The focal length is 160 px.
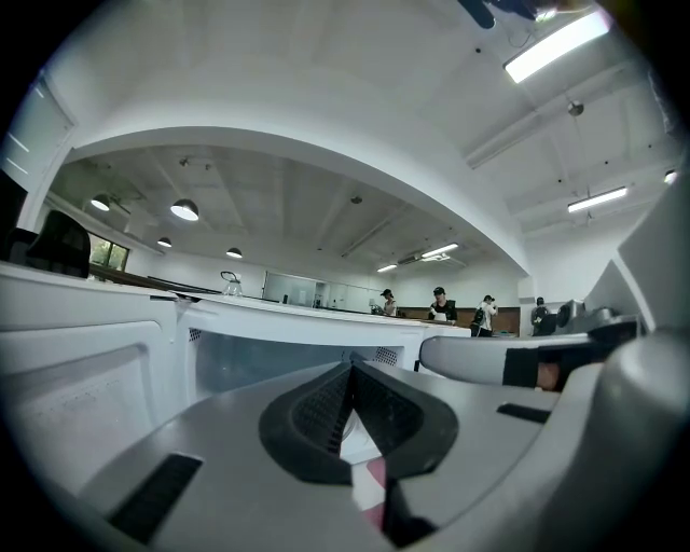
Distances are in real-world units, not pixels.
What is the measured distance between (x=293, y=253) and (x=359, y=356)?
15.272 ft

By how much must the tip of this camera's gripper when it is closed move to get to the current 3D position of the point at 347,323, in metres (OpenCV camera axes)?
(-0.006, 0.003, 0.085)

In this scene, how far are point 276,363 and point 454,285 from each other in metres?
5.407

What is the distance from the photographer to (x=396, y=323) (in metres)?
0.222

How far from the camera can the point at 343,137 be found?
3.669ft

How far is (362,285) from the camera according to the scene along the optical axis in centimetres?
515.8

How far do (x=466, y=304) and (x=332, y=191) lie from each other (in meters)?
4.471

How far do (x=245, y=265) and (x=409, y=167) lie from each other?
4.584 m

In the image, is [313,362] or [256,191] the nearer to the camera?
[313,362]

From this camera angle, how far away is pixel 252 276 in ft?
14.051

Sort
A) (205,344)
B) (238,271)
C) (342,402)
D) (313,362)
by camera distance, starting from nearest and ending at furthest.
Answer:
1. (342,402)
2. (205,344)
3. (313,362)
4. (238,271)

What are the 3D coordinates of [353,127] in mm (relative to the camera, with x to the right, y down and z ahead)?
(61, -1356, 1161)

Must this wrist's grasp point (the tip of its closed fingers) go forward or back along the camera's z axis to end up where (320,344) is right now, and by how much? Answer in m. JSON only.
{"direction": "forward", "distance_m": 0.070}

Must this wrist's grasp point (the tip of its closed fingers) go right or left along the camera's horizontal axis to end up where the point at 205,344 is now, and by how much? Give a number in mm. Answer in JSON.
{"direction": "left", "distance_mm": 218}

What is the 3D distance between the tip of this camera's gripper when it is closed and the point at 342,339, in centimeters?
8.4

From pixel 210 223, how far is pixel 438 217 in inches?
208.89

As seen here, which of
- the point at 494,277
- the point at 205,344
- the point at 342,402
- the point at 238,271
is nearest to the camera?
the point at 342,402

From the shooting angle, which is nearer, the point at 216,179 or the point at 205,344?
the point at 205,344

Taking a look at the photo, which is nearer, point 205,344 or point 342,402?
point 342,402

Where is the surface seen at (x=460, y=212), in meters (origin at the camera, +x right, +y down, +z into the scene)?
(1.338, -0.760, 1.601)

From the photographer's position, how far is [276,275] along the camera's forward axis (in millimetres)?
4485

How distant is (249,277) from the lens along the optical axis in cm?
424.8

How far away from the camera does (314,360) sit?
421mm

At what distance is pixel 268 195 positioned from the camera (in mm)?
2826

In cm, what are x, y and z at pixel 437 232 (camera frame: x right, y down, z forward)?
(211.7, -106.3, 344.0)

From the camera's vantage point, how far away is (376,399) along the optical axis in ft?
0.248

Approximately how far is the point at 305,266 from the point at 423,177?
390.3 centimetres
